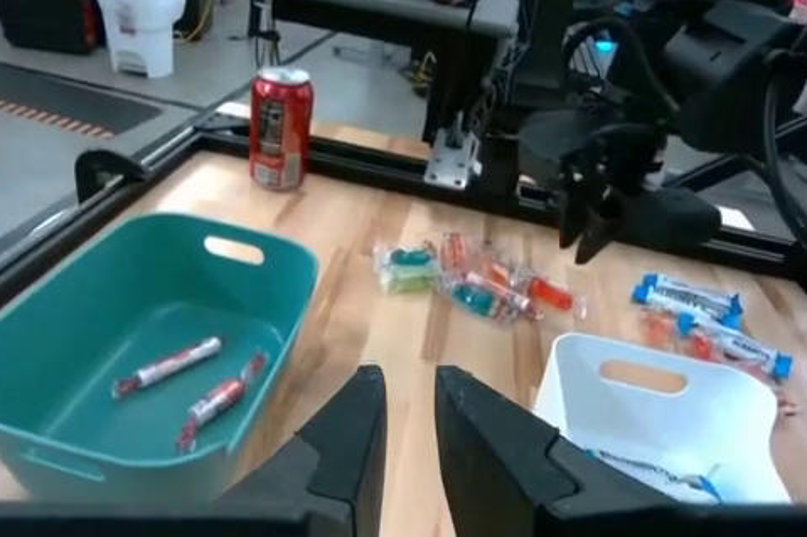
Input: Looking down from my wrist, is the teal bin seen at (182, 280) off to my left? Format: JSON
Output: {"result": true}
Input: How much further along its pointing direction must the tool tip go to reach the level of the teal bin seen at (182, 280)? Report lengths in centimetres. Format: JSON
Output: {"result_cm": 30.5}
